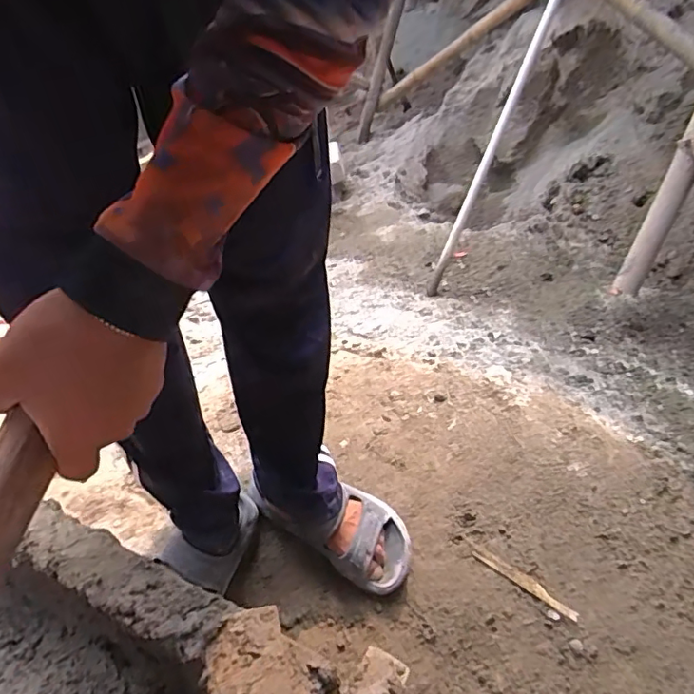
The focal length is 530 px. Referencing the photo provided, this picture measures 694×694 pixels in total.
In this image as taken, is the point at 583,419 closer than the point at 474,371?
Yes

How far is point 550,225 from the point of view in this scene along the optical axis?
6.752 feet

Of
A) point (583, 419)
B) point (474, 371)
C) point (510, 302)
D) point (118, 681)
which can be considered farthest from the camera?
point (510, 302)

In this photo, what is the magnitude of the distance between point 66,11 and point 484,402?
2.734ft

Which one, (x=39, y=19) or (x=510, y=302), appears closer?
(x=39, y=19)

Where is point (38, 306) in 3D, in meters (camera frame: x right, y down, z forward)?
(-0.156, -0.020, 0.270)

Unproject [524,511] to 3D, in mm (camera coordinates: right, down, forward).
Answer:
(288, 268, 869)

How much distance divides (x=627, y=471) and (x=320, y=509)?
52.3 centimetres

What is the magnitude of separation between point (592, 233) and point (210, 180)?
2.062m

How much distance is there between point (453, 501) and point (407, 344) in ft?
1.261

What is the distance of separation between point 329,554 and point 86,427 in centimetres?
57.2

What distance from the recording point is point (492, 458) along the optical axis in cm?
91.1

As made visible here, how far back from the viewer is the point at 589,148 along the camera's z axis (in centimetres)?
223.9

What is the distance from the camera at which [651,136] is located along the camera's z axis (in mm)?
2092

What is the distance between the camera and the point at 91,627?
65.4 centimetres

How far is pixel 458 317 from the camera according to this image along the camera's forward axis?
4.568 feet

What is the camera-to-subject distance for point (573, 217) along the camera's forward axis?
6.924ft

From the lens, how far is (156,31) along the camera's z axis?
0.400 meters

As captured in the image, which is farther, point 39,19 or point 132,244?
point 39,19

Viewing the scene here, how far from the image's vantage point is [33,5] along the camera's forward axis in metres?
0.376

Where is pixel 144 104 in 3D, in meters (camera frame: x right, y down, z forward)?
(-0.158, -0.191, 0.419)

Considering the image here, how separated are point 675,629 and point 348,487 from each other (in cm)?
51.5

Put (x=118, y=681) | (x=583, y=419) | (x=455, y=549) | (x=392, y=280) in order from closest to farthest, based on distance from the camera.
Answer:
(x=118, y=681) < (x=455, y=549) < (x=583, y=419) < (x=392, y=280)
